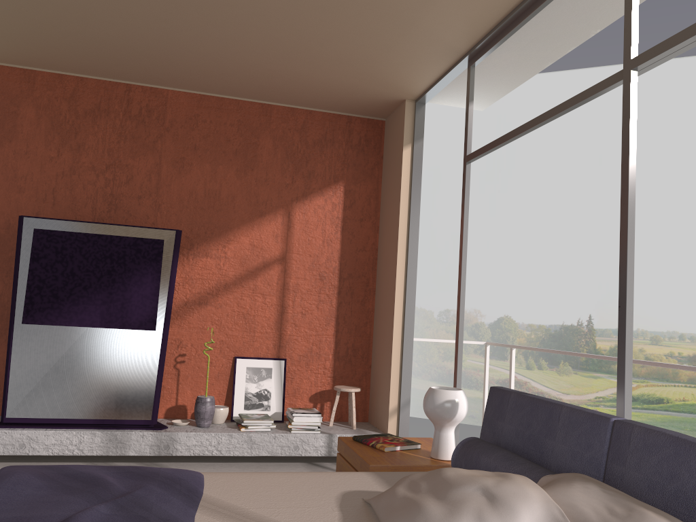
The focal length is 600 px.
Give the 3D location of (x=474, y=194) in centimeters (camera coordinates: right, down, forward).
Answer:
(469, -248, 2228)

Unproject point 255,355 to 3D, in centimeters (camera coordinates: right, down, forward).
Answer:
(-83, 84, 537)

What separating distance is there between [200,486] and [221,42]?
3269mm

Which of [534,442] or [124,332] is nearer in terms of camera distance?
[534,442]

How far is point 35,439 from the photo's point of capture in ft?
14.3

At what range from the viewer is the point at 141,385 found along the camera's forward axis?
15.3 ft

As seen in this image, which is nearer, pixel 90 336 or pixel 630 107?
pixel 630 107

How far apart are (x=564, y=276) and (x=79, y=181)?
722 inches

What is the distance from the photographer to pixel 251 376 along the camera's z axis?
531 cm

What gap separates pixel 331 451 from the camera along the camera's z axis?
4896 mm

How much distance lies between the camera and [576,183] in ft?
68.2

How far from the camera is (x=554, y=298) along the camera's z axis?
2069 cm

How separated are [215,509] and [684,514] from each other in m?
1.40

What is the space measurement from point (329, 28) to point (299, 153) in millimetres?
1668

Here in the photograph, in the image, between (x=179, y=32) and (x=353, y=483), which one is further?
(x=179, y=32)

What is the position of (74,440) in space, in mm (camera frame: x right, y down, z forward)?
(-2011, 1322, 4432)

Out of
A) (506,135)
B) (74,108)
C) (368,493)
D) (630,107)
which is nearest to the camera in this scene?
(368,493)

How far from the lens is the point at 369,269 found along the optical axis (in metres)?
5.69

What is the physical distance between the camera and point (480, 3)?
3637 mm

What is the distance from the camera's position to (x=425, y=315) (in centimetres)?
2257

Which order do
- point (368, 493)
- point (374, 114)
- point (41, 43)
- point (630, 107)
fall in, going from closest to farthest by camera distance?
point (368, 493)
point (630, 107)
point (41, 43)
point (374, 114)

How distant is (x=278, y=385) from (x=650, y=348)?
57.1 feet

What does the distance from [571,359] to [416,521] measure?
65.9 feet
